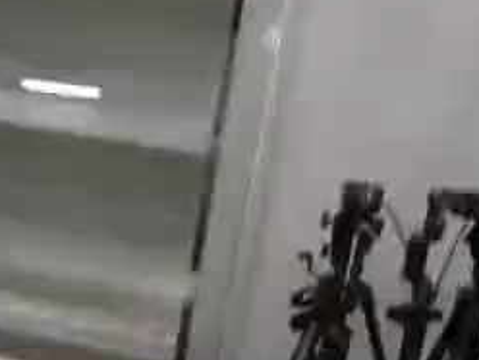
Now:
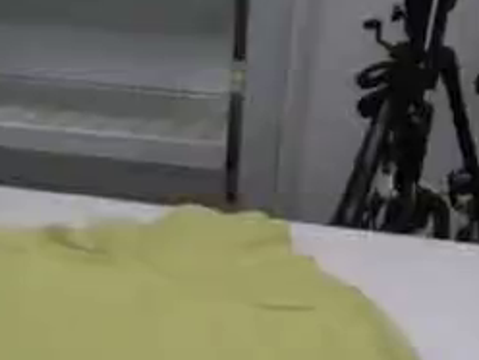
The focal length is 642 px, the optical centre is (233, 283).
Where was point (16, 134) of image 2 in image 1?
out of view
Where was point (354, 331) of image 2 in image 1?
out of view
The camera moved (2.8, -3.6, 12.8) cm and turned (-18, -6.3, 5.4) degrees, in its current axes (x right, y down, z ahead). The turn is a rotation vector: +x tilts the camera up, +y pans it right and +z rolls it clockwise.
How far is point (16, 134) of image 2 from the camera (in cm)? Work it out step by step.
Match in image 1: out of view, so can't triangulate
Depth by eye ≈ 101.8 cm
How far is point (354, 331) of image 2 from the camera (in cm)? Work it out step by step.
Match in image 1: out of view, so can't triangulate
Depth by eye ≈ 36.6 cm
